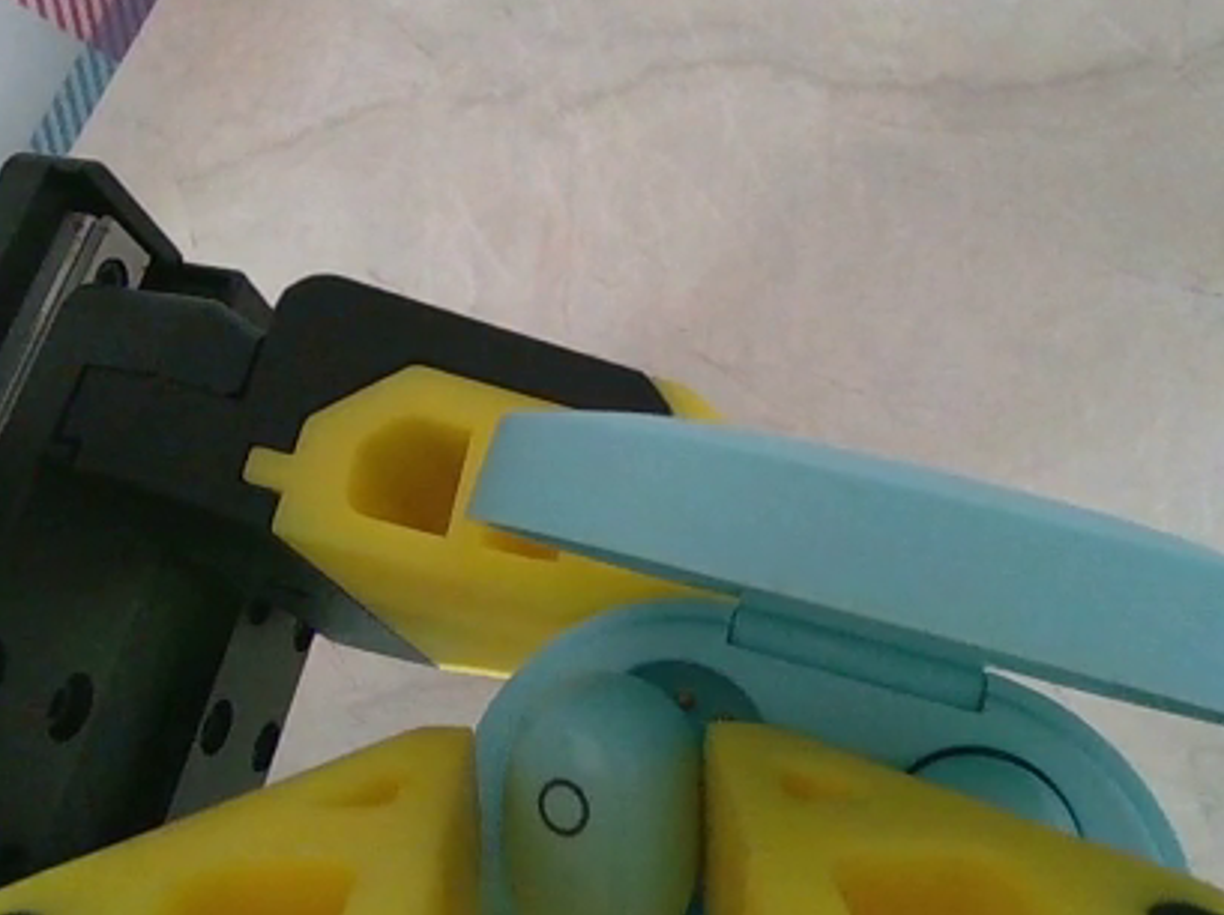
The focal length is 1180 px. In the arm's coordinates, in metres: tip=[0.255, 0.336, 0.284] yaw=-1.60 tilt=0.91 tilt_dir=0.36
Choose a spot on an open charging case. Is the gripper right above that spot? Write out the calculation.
Open charging case: pixel (1063, 796)
Where the gripper would land: (588, 788)
Error right in the image ≈ 0.033 m
Error up in the image ≈ -0.001 m
Image right, in the arm's axes = (cos(yaw), sin(yaw)) = (cos(-1.60), sin(-1.60)) = (-0.029, -1.000)
Image up, in the arm's axes = (-sin(yaw), cos(yaw)) = (1.000, -0.029)
Move = error right · image right + error up · image up = 0.033 · (-0.029, -1.000) + (-0.001) · (1.000, -0.029) = (-0.002, -0.033) m
New position = tip + move = (0.255, 0.336) + (-0.002, -0.033) = (0.253, 0.303) m
Distance to move = √((-0.002)² + (-0.033)²) = 0.033 m
Lined up (within 0.02 m)? 0.033 ≥ 0.02, so no
